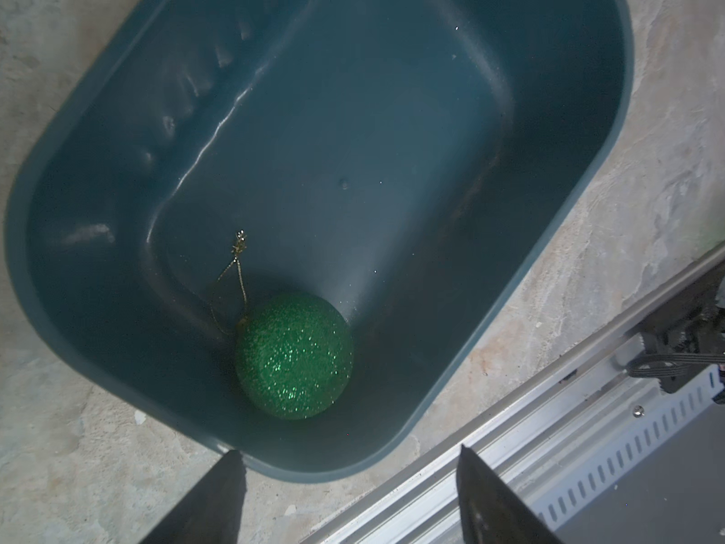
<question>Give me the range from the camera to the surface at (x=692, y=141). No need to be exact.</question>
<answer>approximately 0.25 metres</answer>
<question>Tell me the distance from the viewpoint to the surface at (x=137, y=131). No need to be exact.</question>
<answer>approximately 0.11 metres</answer>
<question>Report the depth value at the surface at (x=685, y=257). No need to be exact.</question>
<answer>approximately 0.27 metres</answer>
